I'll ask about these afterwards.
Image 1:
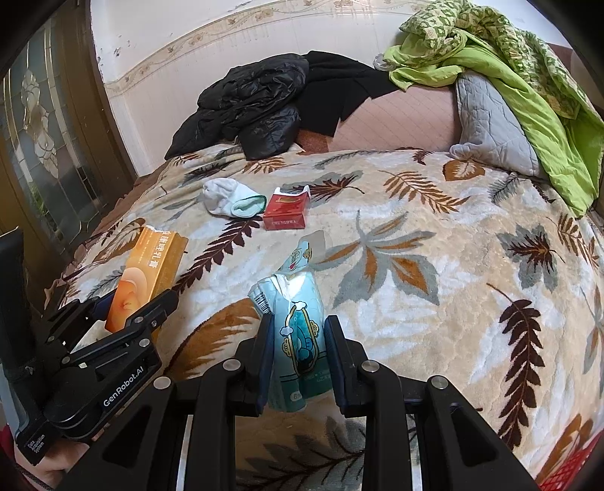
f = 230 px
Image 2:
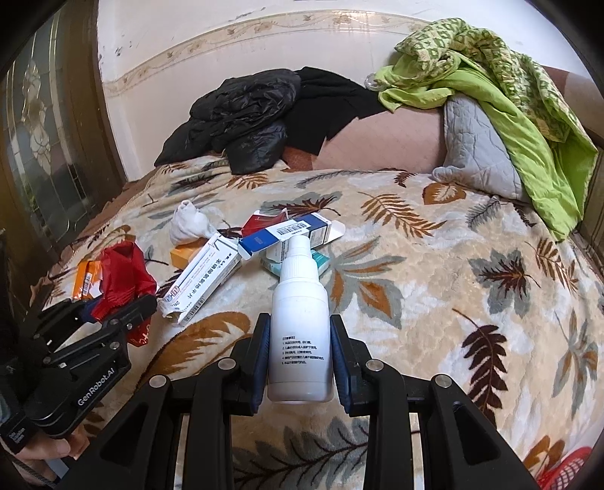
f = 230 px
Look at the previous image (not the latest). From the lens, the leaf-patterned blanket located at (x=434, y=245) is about 24.4 centimeters away.
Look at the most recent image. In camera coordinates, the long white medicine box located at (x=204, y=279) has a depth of 24.4 centimeters.
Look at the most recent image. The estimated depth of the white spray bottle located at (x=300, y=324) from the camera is 10.2 centimeters.
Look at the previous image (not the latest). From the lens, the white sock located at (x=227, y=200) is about 33.9 centimeters away.
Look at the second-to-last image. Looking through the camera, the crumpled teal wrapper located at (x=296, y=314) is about 10.6 centimeters away.
